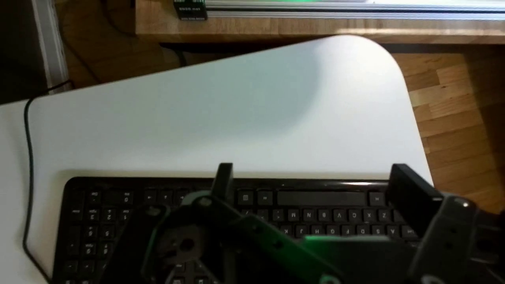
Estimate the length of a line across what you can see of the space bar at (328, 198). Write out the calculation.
True span ~ 11.0 cm
Edges: (277, 198), (365, 198)
Span in the image = 365 - 277 = 88 px
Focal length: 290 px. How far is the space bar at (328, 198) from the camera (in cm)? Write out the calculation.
Depth = focal length * true span / span in the image = 290 * 11.0 / 88 = 36.2 cm
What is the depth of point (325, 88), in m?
0.39
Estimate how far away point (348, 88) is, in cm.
39.0
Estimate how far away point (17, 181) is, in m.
0.36
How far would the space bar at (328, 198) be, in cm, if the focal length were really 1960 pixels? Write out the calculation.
Depth = focal length * true span / span in the image = 1960 * 11.0 / 88 = 245.0 cm
